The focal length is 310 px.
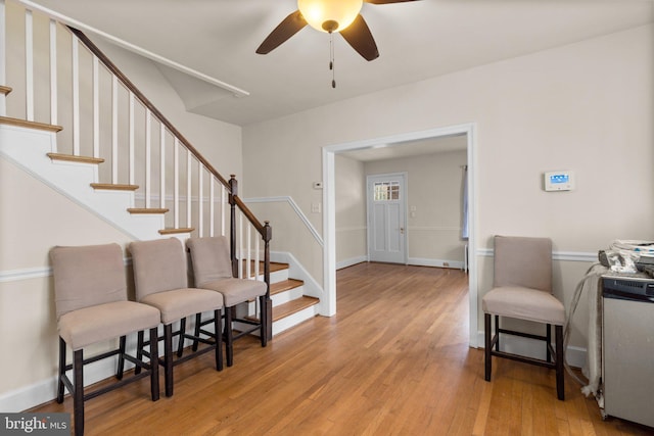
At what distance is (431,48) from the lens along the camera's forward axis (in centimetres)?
252

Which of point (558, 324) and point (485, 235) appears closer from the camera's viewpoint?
point (558, 324)

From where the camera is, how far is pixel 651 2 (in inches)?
79.7

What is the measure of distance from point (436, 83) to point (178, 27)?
232 centimetres

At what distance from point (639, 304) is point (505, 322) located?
111 cm

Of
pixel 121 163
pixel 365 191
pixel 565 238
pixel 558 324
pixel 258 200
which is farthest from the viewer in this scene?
pixel 365 191

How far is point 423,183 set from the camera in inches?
278

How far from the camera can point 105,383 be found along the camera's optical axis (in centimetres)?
229

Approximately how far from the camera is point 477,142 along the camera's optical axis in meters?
2.83

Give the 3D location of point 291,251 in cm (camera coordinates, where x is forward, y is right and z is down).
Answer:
(408, -47, 45)

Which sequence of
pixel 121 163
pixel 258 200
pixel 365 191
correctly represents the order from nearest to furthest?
1. pixel 121 163
2. pixel 258 200
3. pixel 365 191

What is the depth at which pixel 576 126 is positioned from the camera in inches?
97.0

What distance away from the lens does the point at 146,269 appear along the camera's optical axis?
7.68 ft

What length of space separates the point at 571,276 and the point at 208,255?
3097 millimetres

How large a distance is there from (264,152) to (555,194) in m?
3.42

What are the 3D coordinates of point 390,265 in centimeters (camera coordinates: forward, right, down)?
(716, 150, 112)

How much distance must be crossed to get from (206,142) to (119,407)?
10.5ft

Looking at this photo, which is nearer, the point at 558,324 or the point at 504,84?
the point at 558,324

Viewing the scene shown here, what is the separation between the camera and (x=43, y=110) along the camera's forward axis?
2850mm

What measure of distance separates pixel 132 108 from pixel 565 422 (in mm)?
3665

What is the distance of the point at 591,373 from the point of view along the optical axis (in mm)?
1944

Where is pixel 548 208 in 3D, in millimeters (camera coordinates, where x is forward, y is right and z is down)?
(2564, 1857, -77)

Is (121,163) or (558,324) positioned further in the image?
(121,163)
